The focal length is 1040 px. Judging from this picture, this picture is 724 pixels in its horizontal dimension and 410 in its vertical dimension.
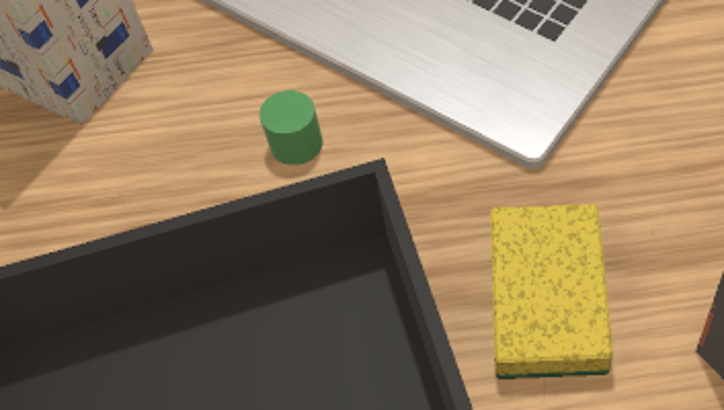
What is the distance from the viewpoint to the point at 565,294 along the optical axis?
0.62 metres

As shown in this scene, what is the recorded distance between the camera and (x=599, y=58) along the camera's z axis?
2.408ft

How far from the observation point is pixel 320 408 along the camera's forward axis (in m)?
0.63

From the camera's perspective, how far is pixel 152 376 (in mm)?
655

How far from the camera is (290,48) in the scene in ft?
2.58
